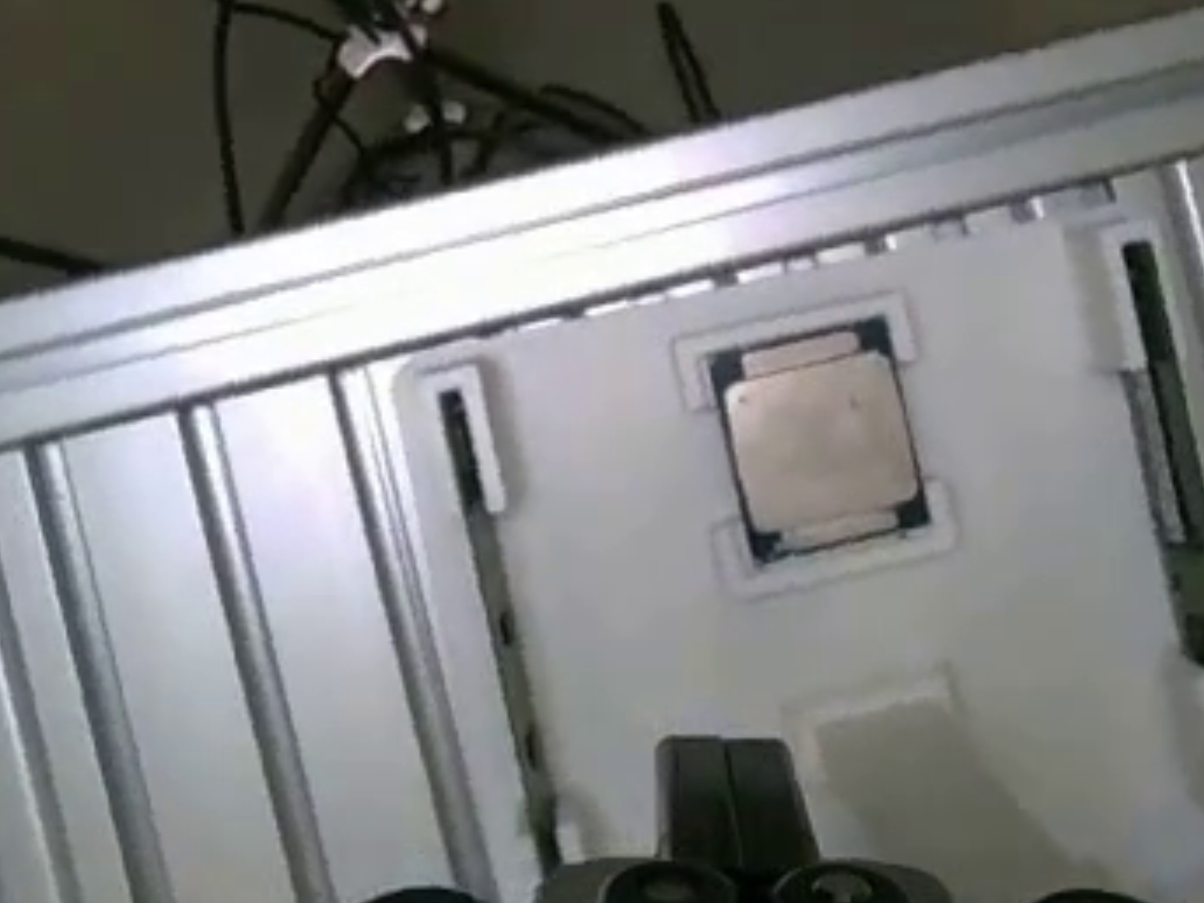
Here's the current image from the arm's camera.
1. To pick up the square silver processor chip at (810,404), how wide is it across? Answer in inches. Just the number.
1.7
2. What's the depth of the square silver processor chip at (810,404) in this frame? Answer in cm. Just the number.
33.2
